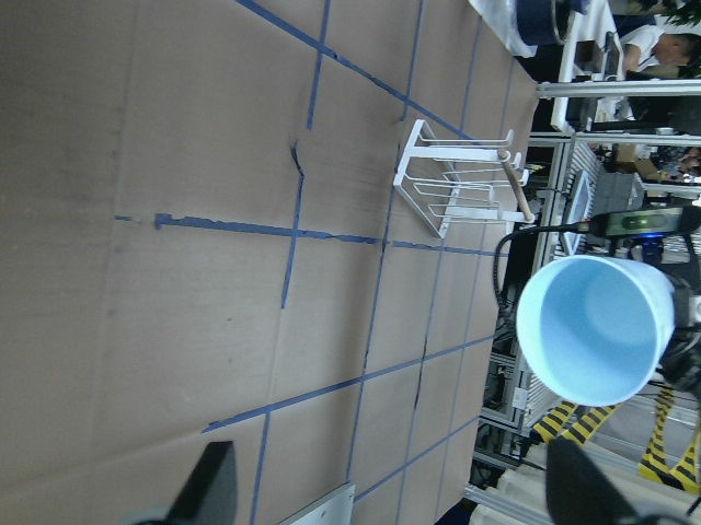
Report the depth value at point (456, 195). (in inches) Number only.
41.3
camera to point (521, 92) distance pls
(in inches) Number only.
51.3
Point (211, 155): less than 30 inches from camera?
Yes.
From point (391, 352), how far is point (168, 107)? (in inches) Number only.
24.3
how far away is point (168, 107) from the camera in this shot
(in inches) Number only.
18.9
